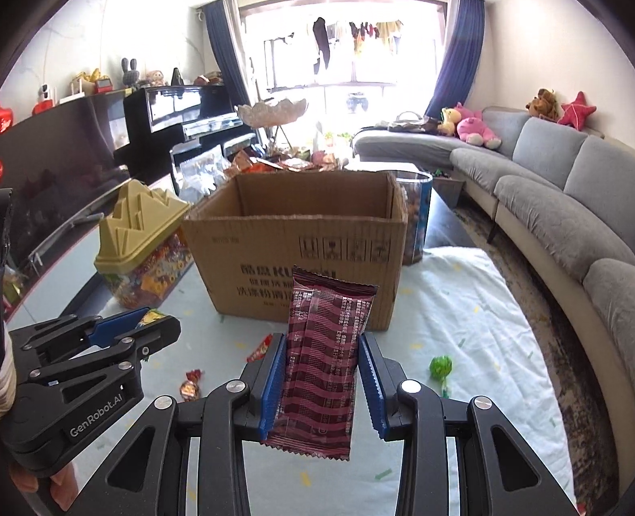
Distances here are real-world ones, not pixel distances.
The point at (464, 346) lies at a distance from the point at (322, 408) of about 23.2 cm.
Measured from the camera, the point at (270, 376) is 8.5 cm away.
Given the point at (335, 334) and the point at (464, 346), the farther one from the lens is the point at (464, 346).
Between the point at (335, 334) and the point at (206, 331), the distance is 24.9 cm.
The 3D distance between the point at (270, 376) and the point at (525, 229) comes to 114.3 cm.
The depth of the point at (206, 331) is 30.1 cm.
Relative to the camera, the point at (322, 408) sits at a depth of 10.3 cm.
